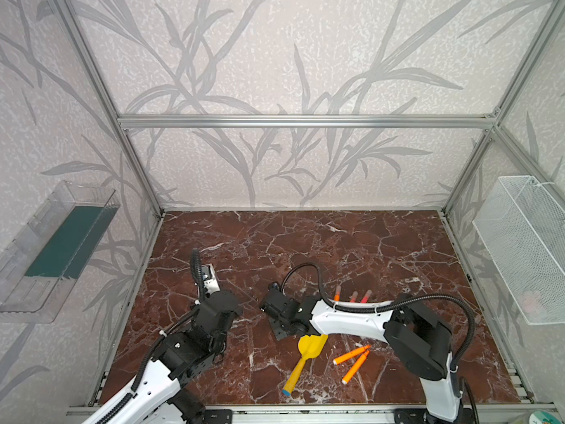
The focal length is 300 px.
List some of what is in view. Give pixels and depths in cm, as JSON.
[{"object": "white wire mesh basket", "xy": [555, 269], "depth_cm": 63.2}]
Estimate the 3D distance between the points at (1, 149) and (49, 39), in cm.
31.9
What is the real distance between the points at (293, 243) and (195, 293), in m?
0.387
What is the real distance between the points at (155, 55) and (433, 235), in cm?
109.5
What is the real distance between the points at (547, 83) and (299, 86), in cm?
66.6
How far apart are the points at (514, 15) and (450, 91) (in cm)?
21.0
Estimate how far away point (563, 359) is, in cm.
75.6
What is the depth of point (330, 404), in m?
0.789
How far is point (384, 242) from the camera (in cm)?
114.0
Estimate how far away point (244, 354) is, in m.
0.875
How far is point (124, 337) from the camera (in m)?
0.908
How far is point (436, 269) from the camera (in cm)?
105.8
